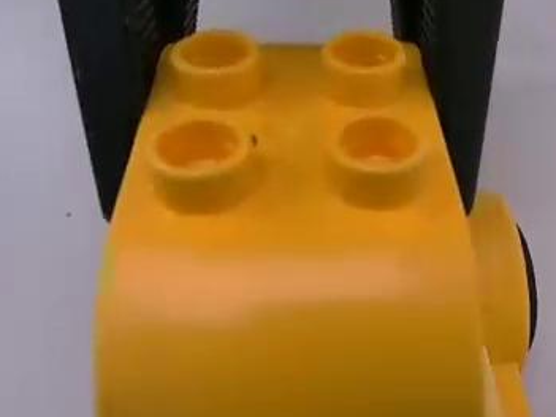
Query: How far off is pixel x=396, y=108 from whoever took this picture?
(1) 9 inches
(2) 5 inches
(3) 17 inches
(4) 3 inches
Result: 4
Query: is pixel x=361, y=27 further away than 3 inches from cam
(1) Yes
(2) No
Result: 1
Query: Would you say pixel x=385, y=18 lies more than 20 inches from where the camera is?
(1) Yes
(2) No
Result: 2
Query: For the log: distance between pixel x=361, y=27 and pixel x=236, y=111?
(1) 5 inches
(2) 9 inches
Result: 1
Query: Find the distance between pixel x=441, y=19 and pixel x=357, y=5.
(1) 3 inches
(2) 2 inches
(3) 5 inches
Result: 3
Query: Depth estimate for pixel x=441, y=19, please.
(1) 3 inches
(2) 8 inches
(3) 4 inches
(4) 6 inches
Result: 1
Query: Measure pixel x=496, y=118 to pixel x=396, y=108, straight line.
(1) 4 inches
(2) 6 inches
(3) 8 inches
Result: 1
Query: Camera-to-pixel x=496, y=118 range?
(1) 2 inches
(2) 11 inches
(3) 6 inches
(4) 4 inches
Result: 3
